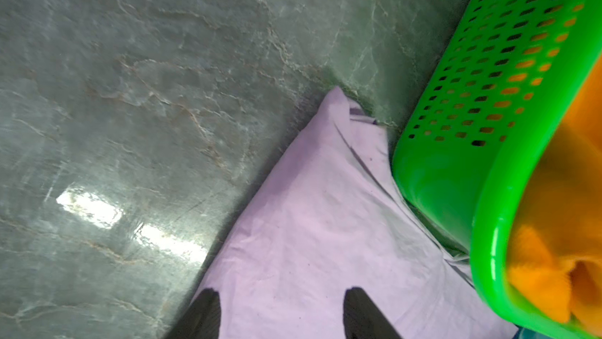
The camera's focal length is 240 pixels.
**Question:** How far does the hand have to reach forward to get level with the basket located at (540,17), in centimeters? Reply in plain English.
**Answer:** Projected onto the approach axis, the distance from the fingertips to the basket located at (540,17) comes to 8.7 centimeters.

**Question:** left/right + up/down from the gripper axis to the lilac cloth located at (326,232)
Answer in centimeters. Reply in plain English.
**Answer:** The in-plane displacement from the gripper axis to the lilac cloth located at (326,232) amounts to 3.7 centimeters right and 3.3 centimeters down.

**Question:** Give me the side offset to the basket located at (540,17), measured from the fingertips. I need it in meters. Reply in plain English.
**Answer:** The lateral move that lines the hand up with the basket located at (540,17) is 0.143 meters right.

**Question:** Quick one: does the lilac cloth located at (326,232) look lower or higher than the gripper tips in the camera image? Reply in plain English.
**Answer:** The lilac cloth located at (326,232) is higher in the camera image.

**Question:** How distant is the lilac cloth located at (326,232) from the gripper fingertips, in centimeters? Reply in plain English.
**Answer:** The distance from the fingertips to the lilac cloth located at (326,232) is 8.8 centimeters.

